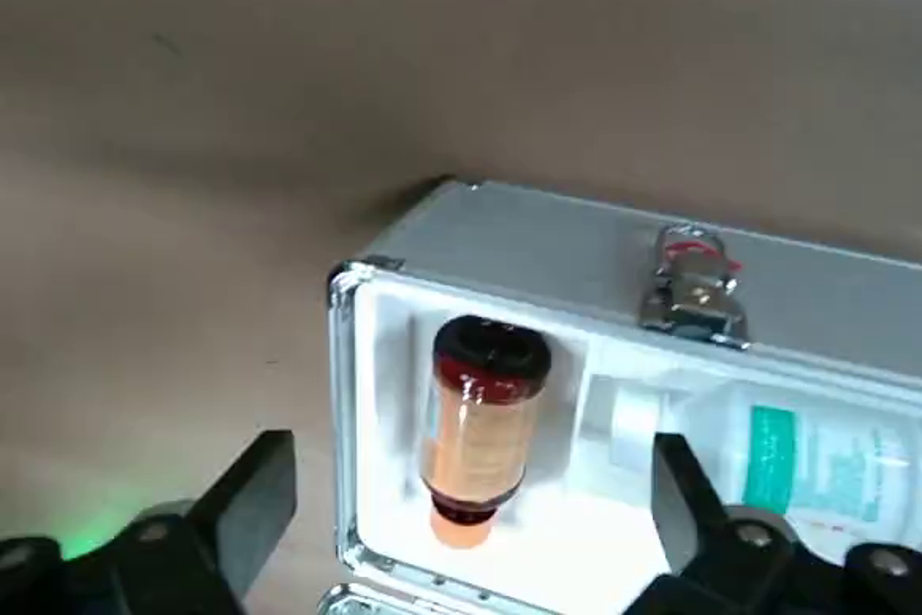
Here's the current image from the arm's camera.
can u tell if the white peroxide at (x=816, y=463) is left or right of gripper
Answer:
Right.
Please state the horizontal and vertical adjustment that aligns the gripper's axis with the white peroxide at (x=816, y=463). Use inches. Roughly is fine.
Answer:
Right by 4 inches, then down by 1 inch.
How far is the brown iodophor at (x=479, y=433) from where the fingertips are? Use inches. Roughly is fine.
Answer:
Approx. 3 inches.
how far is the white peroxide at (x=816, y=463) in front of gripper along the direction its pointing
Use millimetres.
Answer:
Approx. 36 millimetres.
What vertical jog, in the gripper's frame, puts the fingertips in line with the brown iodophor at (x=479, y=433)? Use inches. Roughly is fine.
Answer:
You'd move 1 inch down.
